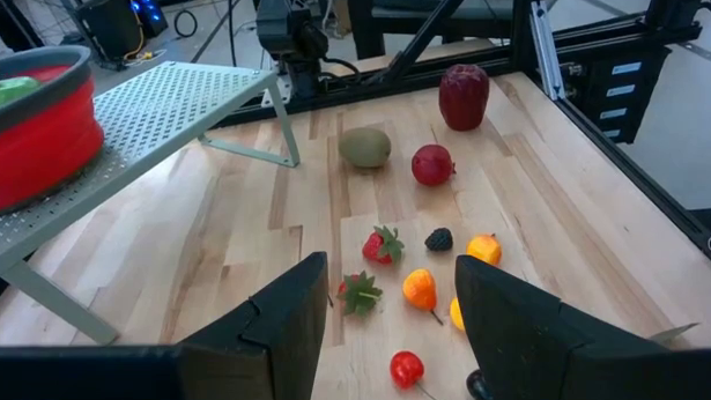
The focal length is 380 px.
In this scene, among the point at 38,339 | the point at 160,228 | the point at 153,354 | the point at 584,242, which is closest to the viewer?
the point at 153,354

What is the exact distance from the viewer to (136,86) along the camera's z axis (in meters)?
0.48

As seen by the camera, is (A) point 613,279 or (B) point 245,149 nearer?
(A) point 613,279

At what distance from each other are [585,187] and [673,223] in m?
0.08

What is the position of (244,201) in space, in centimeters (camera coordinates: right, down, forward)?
(-14.4, 0.2, 48.7)

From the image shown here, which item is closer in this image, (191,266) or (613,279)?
(613,279)

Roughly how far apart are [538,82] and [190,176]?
1.830 ft

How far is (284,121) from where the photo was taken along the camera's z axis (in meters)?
0.49

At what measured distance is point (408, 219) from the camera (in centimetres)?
41.2

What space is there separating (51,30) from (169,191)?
191.49 inches

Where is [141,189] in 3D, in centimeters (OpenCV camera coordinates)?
(-31.6, -1.6, 55.2)

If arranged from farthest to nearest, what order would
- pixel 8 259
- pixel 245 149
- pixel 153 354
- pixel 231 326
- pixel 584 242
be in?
1. pixel 245 149
2. pixel 584 242
3. pixel 8 259
4. pixel 231 326
5. pixel 153 354

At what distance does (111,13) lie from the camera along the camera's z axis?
3.67 m

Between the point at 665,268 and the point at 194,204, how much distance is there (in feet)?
1.70

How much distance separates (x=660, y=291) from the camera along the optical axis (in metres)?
0.30

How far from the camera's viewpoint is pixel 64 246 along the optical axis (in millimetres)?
482

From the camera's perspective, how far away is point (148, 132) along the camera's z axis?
372 millimetres

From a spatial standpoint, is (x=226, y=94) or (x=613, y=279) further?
(x=226, y=94)

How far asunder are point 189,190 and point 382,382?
38.5cm

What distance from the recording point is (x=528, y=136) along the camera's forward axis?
485mm

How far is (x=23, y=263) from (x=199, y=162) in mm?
320

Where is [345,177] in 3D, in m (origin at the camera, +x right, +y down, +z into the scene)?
(-0.014, -0.029, 0.489)

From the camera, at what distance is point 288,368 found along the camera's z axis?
67 millimetres
